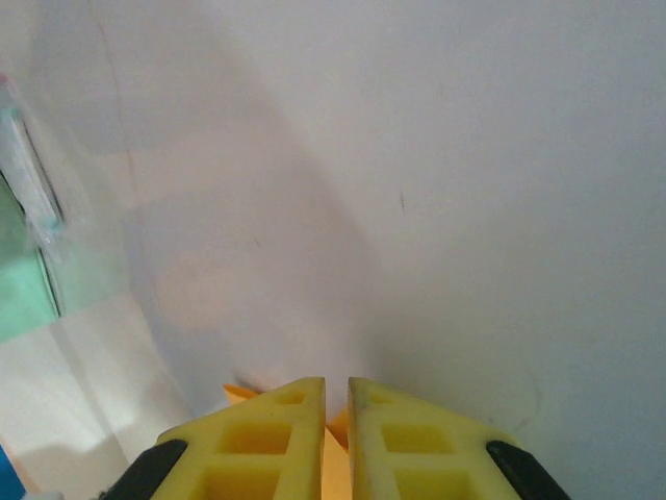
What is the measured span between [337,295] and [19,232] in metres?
0.464

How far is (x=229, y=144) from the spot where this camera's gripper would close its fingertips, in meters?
0.069

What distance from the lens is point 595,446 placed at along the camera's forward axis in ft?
0.213

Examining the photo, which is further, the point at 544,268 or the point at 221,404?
the point at 221,404

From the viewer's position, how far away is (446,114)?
0.203 ft

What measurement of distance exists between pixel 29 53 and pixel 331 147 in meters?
0.209

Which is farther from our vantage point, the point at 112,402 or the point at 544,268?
the point at 112,402

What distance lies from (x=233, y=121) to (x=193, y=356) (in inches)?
5.25

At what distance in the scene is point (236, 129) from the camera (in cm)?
10.2

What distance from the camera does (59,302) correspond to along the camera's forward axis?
20.00 inches

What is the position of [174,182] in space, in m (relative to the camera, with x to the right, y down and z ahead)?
(-0.054, -0.023, 0.139)

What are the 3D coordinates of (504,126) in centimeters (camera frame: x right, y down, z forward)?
(2.4, -1.7, 5.7)

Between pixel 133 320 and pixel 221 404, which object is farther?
pixel 133 320

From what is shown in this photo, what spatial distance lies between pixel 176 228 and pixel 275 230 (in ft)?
0.208

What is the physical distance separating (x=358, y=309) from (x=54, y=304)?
571 millimetres

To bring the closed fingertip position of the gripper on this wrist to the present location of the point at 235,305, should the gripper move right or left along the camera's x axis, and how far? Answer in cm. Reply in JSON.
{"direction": "left", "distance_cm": 3.4}

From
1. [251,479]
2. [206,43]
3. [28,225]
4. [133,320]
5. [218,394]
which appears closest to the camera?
[251,479]

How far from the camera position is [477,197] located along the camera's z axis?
64 mm

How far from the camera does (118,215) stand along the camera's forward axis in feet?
0.649

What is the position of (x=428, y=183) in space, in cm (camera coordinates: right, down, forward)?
(1.6, -1.1, 6.9)

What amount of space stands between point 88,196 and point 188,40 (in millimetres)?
158

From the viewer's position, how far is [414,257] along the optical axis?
0.077 m

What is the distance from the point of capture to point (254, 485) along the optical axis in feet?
0.196

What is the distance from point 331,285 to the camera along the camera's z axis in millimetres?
98

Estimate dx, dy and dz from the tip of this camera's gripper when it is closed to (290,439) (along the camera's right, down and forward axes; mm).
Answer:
(-8, -3, -28)

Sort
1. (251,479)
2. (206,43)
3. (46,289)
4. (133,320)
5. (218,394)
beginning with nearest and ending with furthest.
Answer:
1. (251,479)
2. (206,43)
3. (218,394)
4. (133,320)
5. (46,289)

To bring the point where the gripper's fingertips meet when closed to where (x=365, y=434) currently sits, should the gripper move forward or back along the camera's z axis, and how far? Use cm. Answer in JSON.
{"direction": "back", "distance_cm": 2.8}
